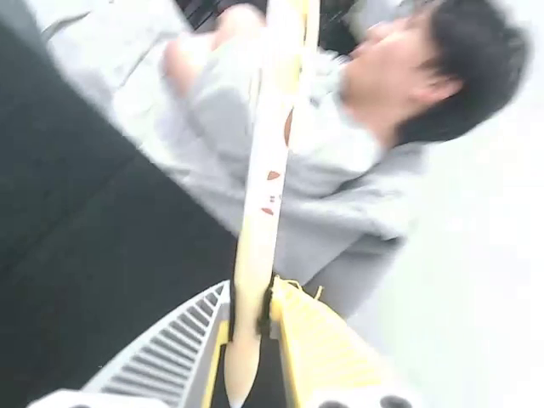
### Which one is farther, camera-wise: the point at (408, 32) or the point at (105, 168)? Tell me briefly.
The point at (408, 32) is the farther one.

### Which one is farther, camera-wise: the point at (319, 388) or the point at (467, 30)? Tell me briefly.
The point at (467, 30) is the farther one.

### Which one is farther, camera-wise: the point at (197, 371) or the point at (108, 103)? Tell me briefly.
The point at (108, 103) is the farther one.

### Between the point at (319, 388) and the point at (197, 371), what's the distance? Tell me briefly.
2.6 centimetres

